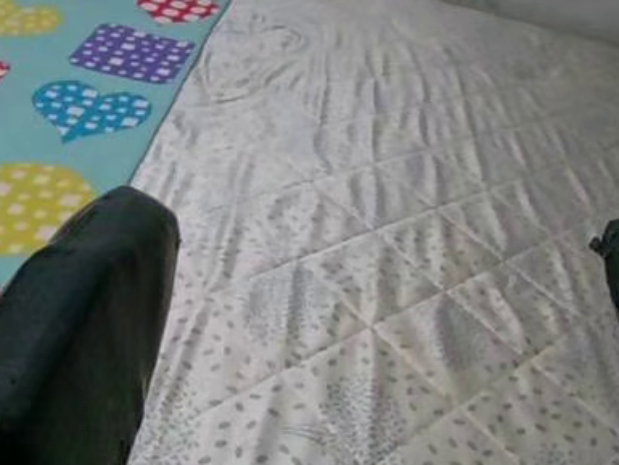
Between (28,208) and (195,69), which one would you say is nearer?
(28,208)

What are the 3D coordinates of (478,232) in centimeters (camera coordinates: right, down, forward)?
(18.5, 0.0, 70.6)

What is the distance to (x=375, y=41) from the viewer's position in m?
1.08

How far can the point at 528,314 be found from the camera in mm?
617

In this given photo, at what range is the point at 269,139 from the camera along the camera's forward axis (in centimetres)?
77.1

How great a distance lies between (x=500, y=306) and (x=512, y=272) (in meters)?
0.06

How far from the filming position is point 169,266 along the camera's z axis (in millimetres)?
96

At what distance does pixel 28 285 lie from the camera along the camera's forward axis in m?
0.07

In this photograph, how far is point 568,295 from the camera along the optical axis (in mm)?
652

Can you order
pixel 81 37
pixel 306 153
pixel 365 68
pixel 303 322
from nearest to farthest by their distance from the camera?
pixel 303 322 < pixel 306 153 < pixel 81 37 < pixel 365 68

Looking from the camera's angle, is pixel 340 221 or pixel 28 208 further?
pixel 340 221

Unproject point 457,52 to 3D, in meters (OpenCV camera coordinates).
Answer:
(0.263, -0.319, 1.130)

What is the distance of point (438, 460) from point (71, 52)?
0.66 metres

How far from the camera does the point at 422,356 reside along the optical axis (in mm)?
548

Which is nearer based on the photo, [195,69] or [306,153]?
[306,153]

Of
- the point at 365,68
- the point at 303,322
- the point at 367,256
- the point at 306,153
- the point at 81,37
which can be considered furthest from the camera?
the point at 365,68

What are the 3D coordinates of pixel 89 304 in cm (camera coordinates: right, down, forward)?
(-2.2, 0.7, 6.7)

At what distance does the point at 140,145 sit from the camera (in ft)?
2.32

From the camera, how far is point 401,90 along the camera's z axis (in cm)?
94.9

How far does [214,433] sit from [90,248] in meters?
0.41

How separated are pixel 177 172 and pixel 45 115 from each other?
0.17 metres

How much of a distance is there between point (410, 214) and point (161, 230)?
63.0 centimetres

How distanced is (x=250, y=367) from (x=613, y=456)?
291 millimetres
